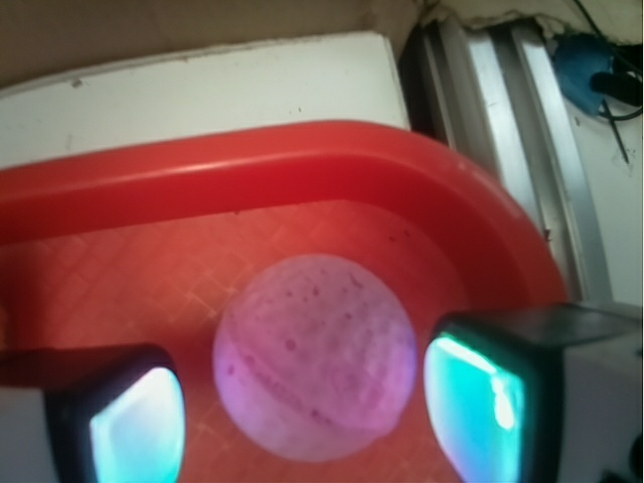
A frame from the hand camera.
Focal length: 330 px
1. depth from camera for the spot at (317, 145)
0.085 m
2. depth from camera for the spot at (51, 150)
0.107 m
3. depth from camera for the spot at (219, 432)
0.087 m
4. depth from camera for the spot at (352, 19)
0.113 m
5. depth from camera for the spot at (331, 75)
0.115 m
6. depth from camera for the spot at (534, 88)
0.095 m
